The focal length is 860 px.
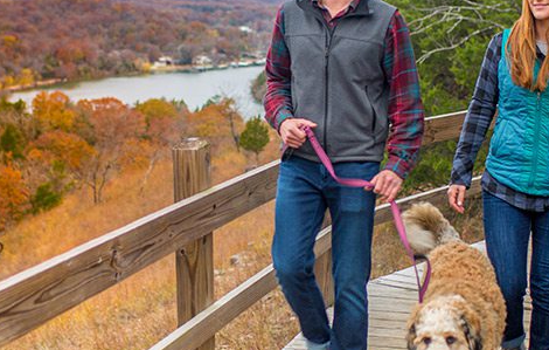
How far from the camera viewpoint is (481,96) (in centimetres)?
403

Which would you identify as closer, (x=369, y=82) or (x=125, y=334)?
(x=369, y=82)

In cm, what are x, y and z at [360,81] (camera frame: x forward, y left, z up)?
(382, -38, 41)

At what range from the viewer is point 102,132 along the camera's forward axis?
173 ft

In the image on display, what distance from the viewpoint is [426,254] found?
439 cm

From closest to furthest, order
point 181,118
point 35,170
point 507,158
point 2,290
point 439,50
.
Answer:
1. point 2,290
2. point 507,158
3. point 439,50
4. point 35,170
5. point 181,118

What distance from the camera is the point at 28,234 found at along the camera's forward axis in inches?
1533

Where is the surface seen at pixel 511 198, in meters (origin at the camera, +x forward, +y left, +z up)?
(3.85, -1.06, -0.10)

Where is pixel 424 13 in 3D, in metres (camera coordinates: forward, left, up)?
(16.90, -2.95, 3.16)

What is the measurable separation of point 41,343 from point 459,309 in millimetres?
13754

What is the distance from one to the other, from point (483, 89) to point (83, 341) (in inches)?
425

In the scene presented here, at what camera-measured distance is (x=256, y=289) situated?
4600mm

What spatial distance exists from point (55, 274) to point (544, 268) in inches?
86.4

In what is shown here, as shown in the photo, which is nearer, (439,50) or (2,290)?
(2,290)

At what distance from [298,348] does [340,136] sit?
5.73ft

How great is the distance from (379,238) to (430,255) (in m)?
11.9

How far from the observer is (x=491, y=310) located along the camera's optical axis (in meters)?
3.71

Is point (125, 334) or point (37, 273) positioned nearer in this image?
point (37, 273)

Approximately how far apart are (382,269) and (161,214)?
31.6 feet

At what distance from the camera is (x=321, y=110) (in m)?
3.85

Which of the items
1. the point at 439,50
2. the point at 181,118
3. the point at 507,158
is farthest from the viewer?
the point at 181,118

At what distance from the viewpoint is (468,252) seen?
404cm

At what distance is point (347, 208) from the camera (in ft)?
12.9
